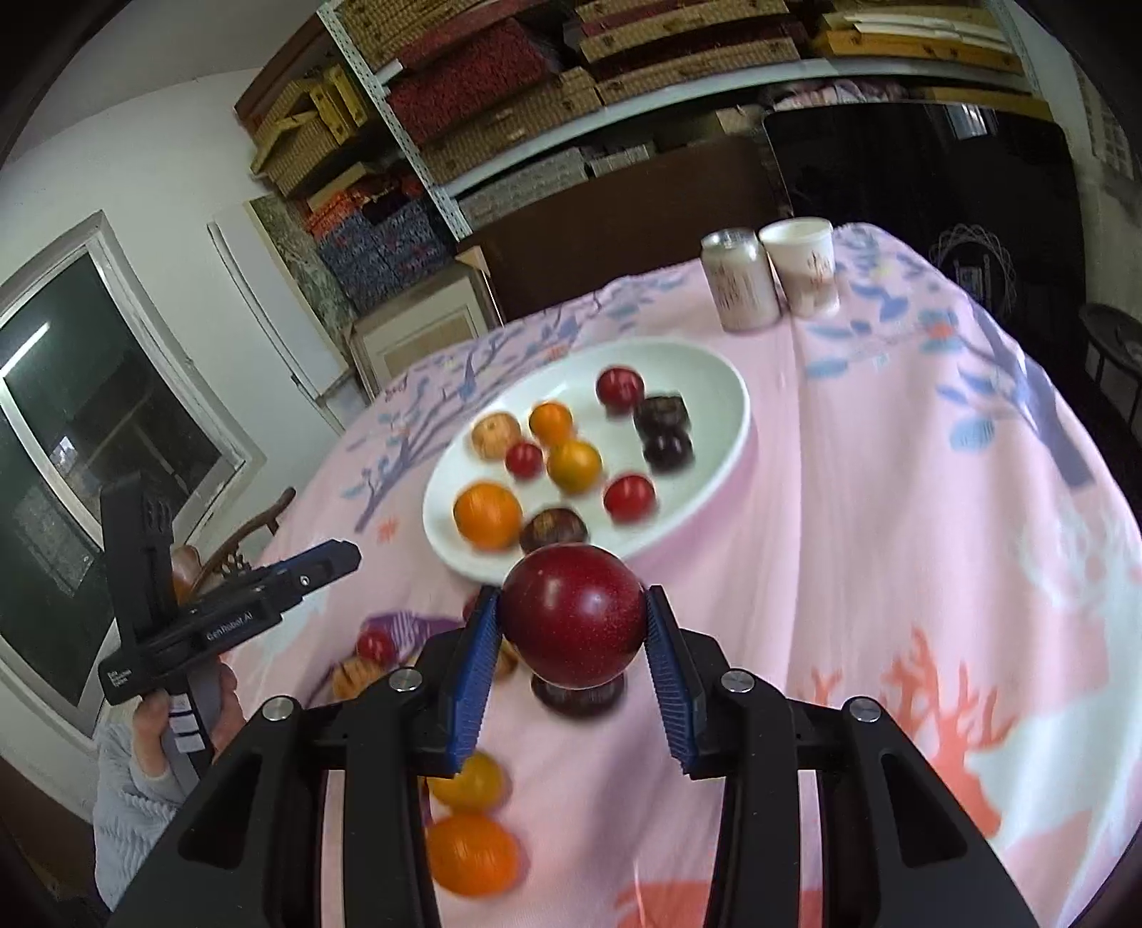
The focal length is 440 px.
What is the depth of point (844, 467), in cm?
22.7
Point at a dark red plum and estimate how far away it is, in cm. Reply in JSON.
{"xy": [572, 622], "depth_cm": 10.3}
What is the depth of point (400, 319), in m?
1.320
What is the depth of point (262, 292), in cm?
113.8
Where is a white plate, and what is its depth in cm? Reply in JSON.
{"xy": [714, 400], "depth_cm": 30.4}
